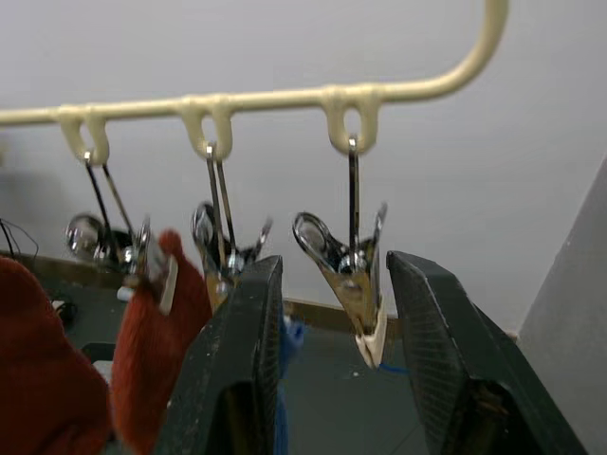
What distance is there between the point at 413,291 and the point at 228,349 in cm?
4.5

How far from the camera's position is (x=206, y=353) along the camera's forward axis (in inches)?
2.65

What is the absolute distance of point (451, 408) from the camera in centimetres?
6.6

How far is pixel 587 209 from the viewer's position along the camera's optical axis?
28.21 inches

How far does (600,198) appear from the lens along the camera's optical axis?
2.235 ft

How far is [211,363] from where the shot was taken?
2.55 inches

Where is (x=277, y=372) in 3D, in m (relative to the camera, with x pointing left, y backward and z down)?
(0.006, -0.082, 0.033)

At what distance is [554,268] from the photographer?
80.8cm

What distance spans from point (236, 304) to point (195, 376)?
0.017m

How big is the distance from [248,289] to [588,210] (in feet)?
2.797

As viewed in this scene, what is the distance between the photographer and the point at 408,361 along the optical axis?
8.9 centimetres

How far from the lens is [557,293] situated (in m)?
0.799

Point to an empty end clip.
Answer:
(353, 275)

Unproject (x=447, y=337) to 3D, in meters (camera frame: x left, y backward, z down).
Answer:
(-0.026, -0.068, 0.021)
